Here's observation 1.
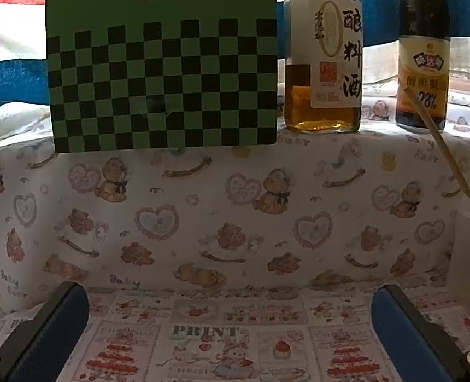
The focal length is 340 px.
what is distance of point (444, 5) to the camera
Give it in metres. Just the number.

0.266

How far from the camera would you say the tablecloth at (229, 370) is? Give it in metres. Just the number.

0.215

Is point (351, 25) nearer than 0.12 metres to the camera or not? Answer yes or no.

no

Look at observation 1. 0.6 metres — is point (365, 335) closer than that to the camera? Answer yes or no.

yes

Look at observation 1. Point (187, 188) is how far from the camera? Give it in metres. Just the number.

0.266

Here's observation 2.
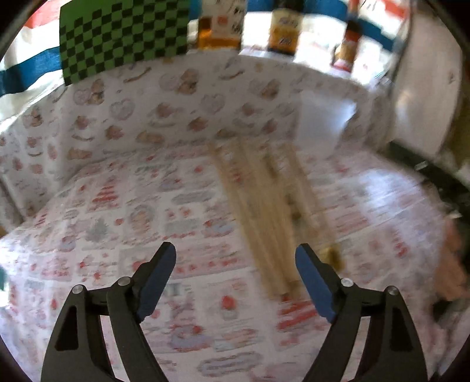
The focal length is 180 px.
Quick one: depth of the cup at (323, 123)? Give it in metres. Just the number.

0.237

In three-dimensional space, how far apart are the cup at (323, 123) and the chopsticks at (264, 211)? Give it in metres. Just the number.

0.173

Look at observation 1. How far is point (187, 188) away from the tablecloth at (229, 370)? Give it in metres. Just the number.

0.143

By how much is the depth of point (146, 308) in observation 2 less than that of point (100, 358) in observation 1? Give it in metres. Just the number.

0.156

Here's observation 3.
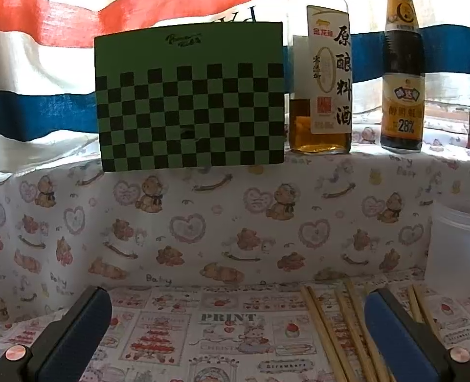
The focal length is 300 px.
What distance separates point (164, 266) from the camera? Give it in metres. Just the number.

0.312

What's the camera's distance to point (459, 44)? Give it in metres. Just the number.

0.265

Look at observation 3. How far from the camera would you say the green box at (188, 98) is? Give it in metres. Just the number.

0.252

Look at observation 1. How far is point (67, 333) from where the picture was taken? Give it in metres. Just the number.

0.082

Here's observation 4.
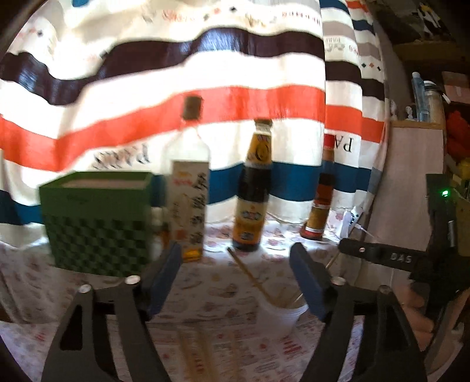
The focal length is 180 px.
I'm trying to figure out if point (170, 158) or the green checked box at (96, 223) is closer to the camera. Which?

green checked box at (96, 223)

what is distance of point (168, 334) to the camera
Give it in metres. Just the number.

0.248

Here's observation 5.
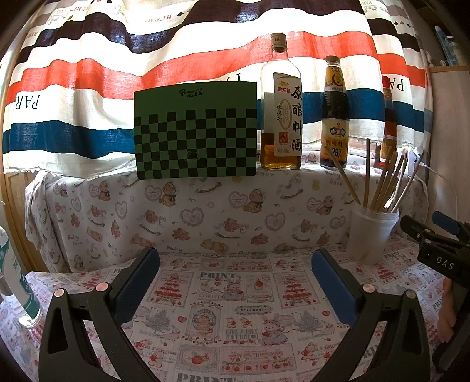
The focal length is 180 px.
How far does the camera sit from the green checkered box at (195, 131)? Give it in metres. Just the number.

0.222

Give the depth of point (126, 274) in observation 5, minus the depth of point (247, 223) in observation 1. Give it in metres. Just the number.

-0.208

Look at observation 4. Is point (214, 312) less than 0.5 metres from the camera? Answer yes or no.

yes

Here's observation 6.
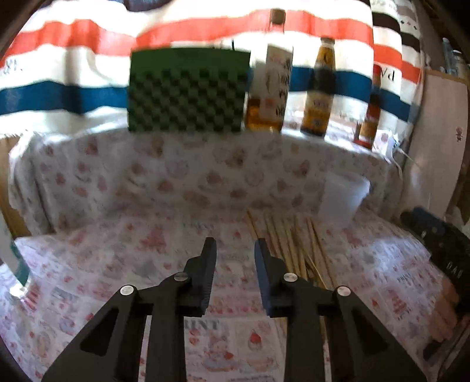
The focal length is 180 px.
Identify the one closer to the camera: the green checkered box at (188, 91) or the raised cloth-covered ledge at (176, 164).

green checkered box

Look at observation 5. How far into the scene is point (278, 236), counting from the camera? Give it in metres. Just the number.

0.298

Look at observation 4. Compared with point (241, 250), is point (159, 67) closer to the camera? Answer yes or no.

yes

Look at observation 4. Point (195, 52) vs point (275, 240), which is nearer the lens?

point (195, 52)

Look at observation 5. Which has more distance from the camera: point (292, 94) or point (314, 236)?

point (314, 236)

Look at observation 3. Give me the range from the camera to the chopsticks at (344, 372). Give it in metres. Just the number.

0.195

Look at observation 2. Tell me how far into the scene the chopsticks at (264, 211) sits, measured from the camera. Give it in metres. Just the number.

0.188

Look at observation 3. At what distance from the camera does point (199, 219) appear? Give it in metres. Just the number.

0.298

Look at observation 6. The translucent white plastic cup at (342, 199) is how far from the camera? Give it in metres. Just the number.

0.284

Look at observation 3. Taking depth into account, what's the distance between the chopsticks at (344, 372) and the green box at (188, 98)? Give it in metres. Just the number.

0.263

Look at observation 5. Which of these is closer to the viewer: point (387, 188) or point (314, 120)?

point (387, 188)

